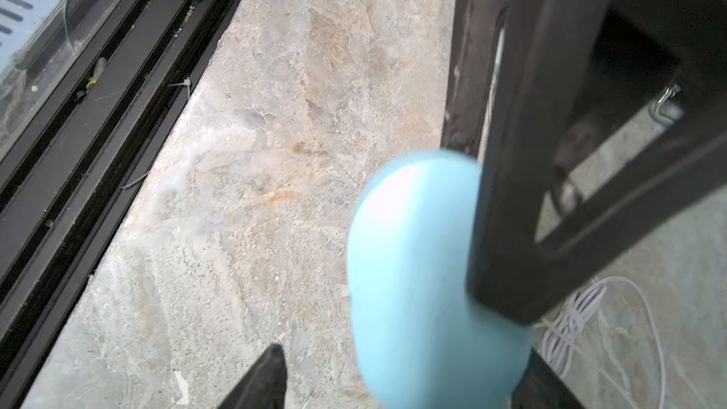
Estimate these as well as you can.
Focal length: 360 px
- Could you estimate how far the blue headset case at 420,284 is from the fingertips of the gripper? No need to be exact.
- 4cm
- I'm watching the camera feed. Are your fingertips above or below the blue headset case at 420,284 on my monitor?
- below
